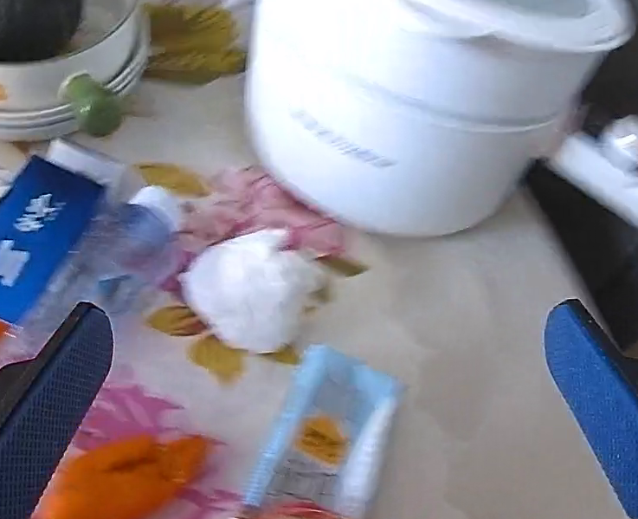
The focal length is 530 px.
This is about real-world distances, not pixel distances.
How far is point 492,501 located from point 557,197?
393 mm

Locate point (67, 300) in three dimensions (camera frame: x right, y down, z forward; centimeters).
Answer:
(-12.7, 2.5, 25.2)

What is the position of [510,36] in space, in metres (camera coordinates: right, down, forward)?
(0.086, -0.096, 0.211)

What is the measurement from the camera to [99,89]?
287mm

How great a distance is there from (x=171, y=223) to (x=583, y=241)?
430mm

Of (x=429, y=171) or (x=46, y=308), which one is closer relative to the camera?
(x=46, y=308)

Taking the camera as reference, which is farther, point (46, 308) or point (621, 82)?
point (621, 82)

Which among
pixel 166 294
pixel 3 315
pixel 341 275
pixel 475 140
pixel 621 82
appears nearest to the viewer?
pixel 3 315

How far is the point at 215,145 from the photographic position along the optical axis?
374 millimetres

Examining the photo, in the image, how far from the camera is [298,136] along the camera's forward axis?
1.026ft

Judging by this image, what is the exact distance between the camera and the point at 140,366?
277 millimetres

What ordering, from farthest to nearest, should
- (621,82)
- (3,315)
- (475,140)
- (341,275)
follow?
(621,82), (341,275), (475,140), (3,315)

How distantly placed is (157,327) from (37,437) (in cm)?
21.7

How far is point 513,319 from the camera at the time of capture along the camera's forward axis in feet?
1.126

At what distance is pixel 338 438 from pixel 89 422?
12.7 cm

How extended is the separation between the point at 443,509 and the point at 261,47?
0.963ft

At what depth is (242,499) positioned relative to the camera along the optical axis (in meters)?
0.250

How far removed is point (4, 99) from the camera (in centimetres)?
29.1

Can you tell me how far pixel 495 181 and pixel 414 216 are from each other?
5.7 centimetres

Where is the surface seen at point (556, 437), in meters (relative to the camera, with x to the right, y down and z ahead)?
(0.144, 0.116, 0.298)

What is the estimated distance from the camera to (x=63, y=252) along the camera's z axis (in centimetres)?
26.0

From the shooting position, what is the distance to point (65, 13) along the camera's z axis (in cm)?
30.2
